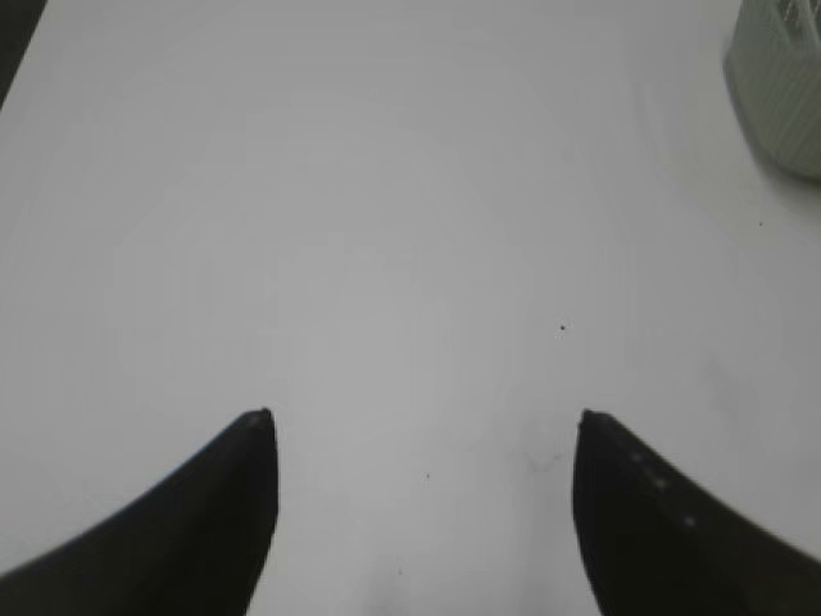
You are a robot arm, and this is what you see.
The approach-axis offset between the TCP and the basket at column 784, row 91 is 0.285 m.
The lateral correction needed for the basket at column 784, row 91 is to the right.
